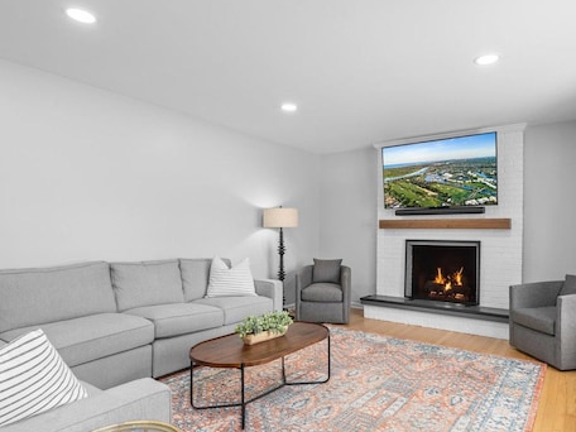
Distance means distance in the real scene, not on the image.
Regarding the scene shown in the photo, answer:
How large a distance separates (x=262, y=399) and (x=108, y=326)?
123 centimetres

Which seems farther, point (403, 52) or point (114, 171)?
point (114, 171)

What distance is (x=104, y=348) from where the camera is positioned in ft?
9.17

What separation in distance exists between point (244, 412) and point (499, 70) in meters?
3.05

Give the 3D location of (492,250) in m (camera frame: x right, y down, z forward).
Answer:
(2.55, 0.43, 4.48)

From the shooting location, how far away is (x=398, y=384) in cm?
284

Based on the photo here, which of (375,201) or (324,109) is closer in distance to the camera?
(324,109)

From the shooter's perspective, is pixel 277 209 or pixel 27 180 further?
pixel 277 209

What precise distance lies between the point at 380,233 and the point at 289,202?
142 centimetres

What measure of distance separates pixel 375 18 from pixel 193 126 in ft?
9.03

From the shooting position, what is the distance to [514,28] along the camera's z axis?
2237 mm

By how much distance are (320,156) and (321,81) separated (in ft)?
10.3

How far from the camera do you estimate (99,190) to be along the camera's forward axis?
372cm

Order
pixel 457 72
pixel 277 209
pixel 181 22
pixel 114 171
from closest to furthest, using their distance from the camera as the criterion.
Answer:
pixel 181 22 < pixel 457 72 < pixel 114 171 < pixel 277 209

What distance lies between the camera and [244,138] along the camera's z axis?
16.6 feet

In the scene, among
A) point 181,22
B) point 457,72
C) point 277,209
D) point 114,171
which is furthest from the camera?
point 277,209

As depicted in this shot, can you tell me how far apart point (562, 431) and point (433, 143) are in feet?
11.7

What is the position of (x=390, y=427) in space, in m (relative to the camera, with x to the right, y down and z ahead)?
(0.63, 1.29, 2.23)

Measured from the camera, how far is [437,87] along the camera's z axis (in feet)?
10.6

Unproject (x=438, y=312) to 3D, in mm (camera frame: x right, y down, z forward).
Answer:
(1838, 1173, 4416)

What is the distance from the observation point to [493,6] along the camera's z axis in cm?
204

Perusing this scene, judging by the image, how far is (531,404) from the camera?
241 centimetres

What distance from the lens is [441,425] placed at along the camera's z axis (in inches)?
87.6
